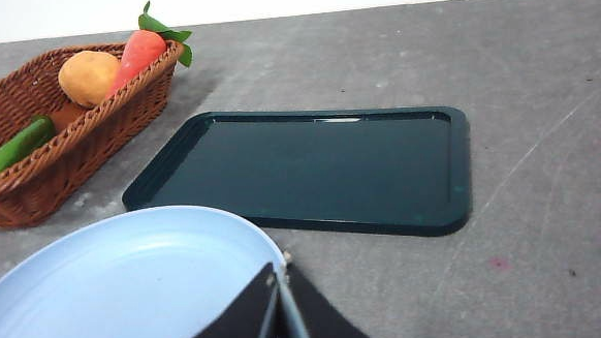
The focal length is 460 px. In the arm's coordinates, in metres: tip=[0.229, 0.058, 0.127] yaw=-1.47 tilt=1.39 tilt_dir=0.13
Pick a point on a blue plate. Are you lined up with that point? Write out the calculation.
Blue plate: at (95, 289)
Going straight down, the gripper lands: below the image
Offset right in the image ~ -0.137 m
Offset up in the image ~ 0.135 m
Image right, in the arm's axes = (cos(yaw), sin(yaw)) = (cos(-1.47), sin(-1.47)) = (0.101, -0.995)
Image up, in the arm's axes = (-sin(yaw), cos(yaw)) = (0.995, 0.101)
Move = offset right * image right + offset up * image up = -0.137 * (0.101, -0.995) + 0.135 * (0.995, 0.101) = (0.120, 0.150) m
New position = tip + move = (0.229, 0.058) + (0.120, 0.150) = (0.349, 0.208) m
Length of the move = sqrt(0.120**2 + 0.150**2) = 0.192 m
Lined up (within 0.02 m)? 0.192 >= 0.02, so no
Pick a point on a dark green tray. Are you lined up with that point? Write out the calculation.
Dark green tray: at (312, 166)
Going straight down, the gripper lands: below the image
Offset right in the image ~ 0.015 m
Offset up in the image ~ 0.245 m
Image right, in the arm's axes = (cos(yaw), sin(yaw)) = (cos(-1.47), sin(-1.47)) = (0.101, -0.995)
Image up, in the arm's axes = (-sin(yaw), cos(yaw)) = (0.995, 0.101)
Move = offset right * image right + offset up * image up = 0.015 * (0.101, -0.995) + 0.245 * (0.995, 0.101) = (0.245, 0.010) m
New position = tip + move = (0.229, 0.058) + (0.245, 0.010) = (0.474, 0.068) m
Length of the move = sqrt(0.245**2 + 0.010**2) = 0.245 m
Lined up (within 0.02 m)? 0.245 >= 0.02, so no
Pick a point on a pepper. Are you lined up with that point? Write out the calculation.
Pepper: at (14, 148)
Going straight down, the gripper lands: below the image
Offset right in the image ~ -0.248 m
Offset up in the image ~ 0.285 m
Image right, in the arm's axes = (cos(yaw), sin(yaw)) = (cos(-1.47), sin(-1.47)) = (0.101, -0.995)
Image up, in the arm's axes = (-sin(yaw), cos(yaw)) = (0.995, 0.101)
Move = offset right * image right + offset up * image up = -0.248 * (0.101, -0.995) + 0.285 * (0.995, 0.101) = (0.259, 0.276) m
New position = tip + move = (0.229, 0.058) + (0.259, 0.276) = (0.488, 0.334) m
Length of the move = sqrt(0.259**2 + 0.276**2) = 0.378 m
Lined up (within 0.02 m)? 0.378 >= 0.02, so no
